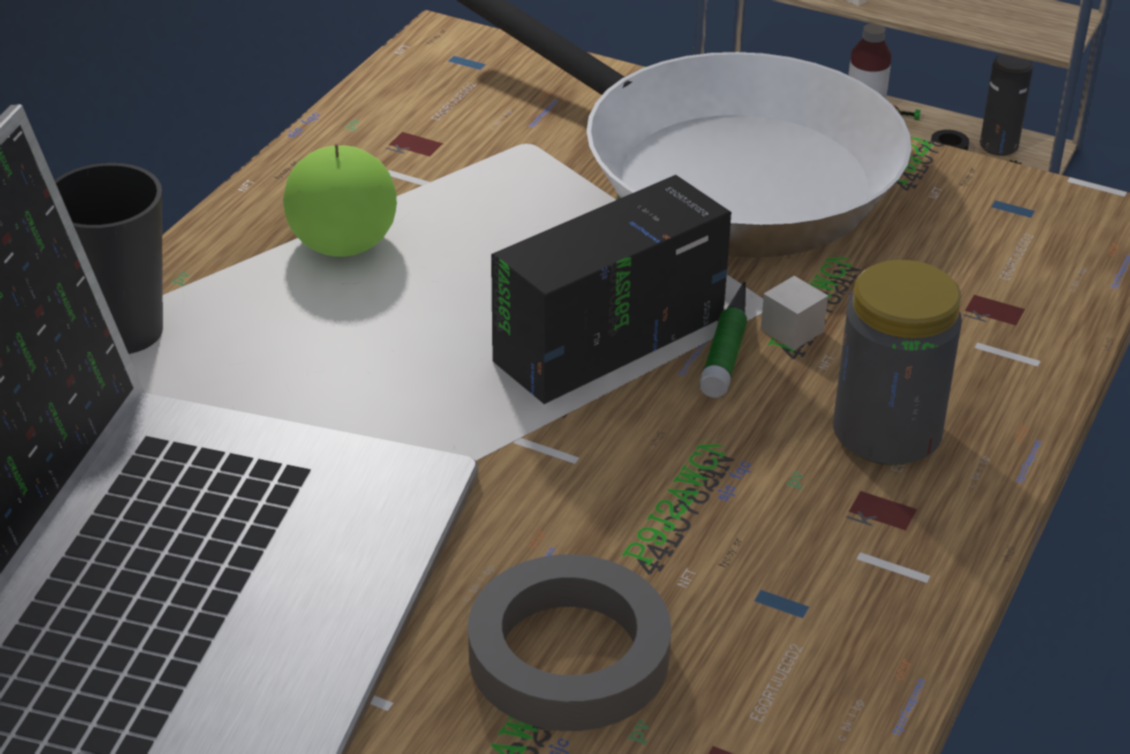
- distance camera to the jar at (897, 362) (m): 1.21
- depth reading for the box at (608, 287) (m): 1.29
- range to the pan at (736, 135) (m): 1.56
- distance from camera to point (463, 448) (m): 1.28
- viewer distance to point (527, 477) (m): 1.26
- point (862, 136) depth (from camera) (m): 1.54
